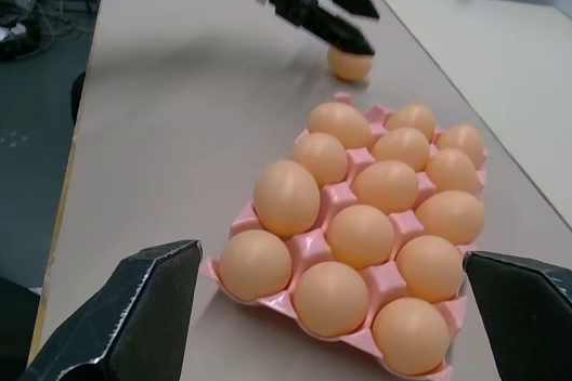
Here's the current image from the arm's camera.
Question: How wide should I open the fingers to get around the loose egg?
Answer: 25 mm

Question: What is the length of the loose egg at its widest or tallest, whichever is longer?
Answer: 43 mm

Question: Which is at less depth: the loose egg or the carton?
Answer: the carton

